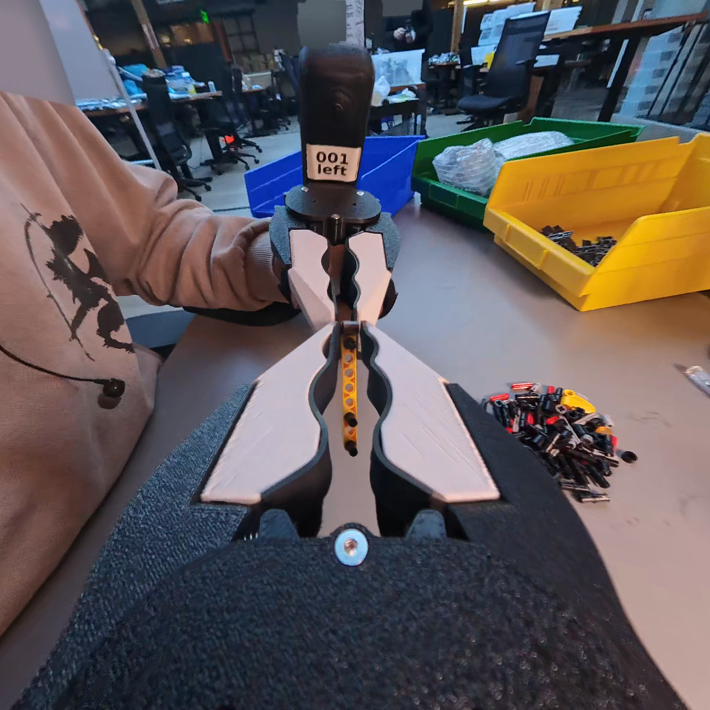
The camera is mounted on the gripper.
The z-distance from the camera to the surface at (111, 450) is 22.3 cm.
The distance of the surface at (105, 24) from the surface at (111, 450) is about 774.1 cm.
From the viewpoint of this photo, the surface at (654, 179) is 42.4 cm away.
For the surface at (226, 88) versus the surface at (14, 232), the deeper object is the surface at (226, 88).
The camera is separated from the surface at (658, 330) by 28.7 cm.
